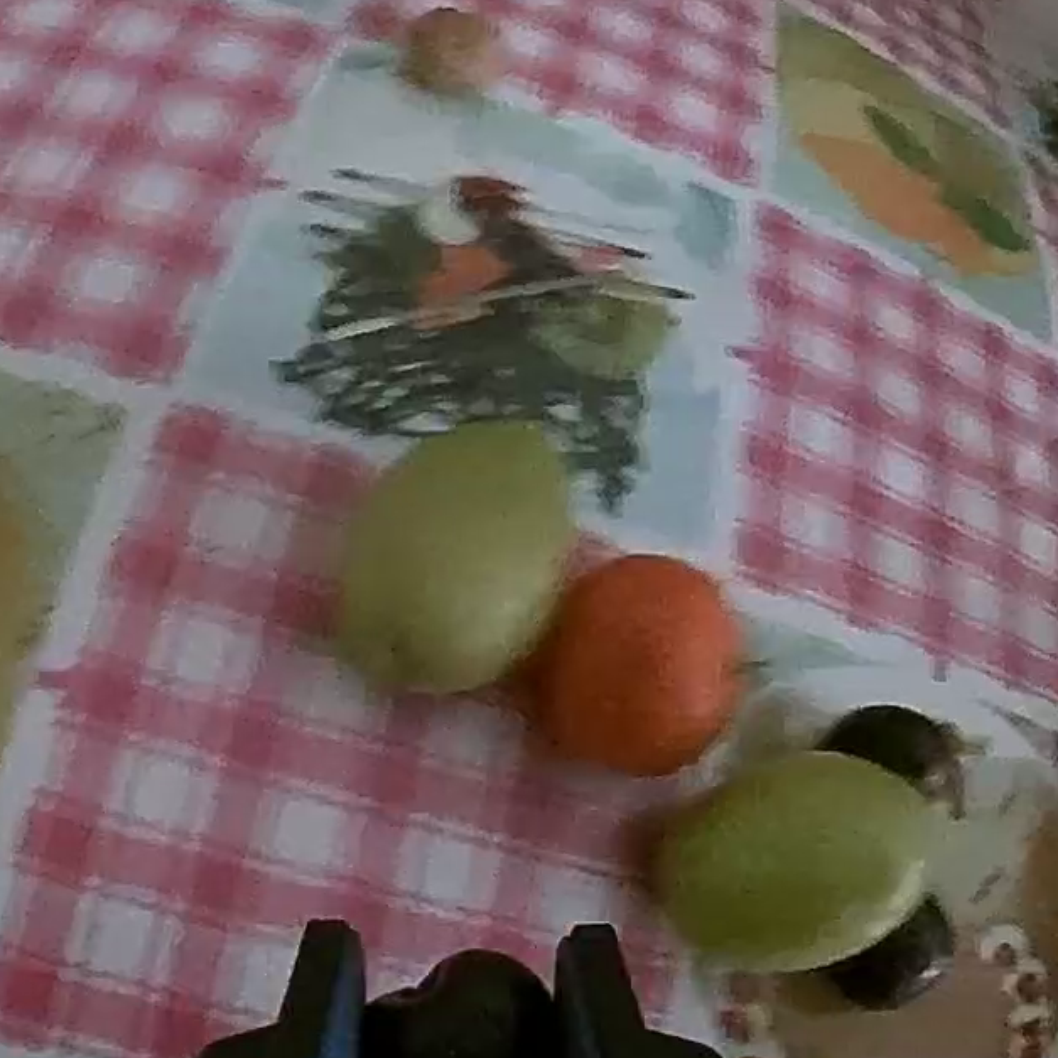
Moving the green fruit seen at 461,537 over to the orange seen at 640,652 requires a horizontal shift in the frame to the right.
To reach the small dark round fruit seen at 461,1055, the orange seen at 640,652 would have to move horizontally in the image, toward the left.
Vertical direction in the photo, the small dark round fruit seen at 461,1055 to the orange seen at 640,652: up.
